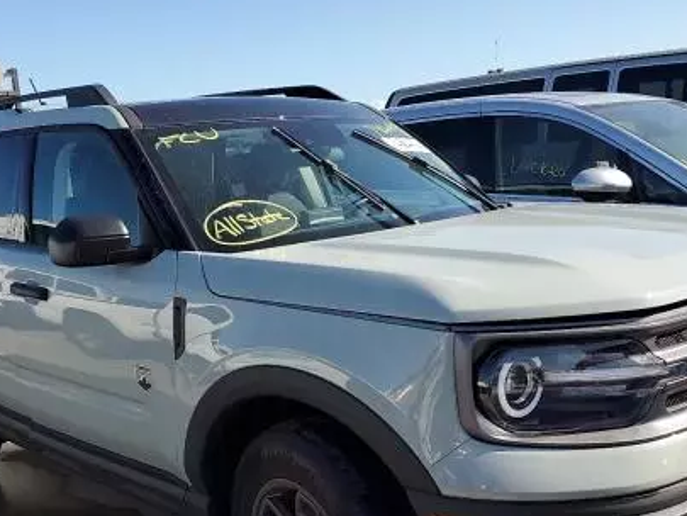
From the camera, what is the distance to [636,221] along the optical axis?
131 inches

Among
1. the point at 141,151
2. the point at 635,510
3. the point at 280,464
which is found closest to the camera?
the point at 635,510

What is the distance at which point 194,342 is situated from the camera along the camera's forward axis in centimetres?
306

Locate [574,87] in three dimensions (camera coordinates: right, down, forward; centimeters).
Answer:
(191, -141, 790)

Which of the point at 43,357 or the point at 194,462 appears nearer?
the point at 194,462

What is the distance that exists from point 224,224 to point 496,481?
142cm

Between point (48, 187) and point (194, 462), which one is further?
point (48, 187)

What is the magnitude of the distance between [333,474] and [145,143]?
4.95 feet

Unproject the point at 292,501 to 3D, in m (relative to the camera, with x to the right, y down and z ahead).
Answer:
(-0.16, 0.74, 2.87)

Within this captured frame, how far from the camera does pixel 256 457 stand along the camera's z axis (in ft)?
9.48

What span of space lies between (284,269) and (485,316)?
746mm

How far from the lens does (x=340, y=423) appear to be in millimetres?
2712

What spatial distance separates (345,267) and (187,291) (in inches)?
25.9

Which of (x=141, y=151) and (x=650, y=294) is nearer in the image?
(x=650, y=294)

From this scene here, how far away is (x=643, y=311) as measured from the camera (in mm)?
2357

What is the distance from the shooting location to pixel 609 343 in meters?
2.33

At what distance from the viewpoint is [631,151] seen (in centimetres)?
541

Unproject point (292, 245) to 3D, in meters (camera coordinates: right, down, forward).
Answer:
(-0.17, -0.04, 3.13)

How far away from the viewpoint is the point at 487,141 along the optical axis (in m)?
6.29

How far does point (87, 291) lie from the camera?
11.6ft

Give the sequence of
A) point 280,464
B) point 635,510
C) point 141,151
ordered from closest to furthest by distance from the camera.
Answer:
point 635,510 → point 280,464 → point 141,151

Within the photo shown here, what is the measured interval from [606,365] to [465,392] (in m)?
0.35

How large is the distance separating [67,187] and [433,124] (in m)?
3.27
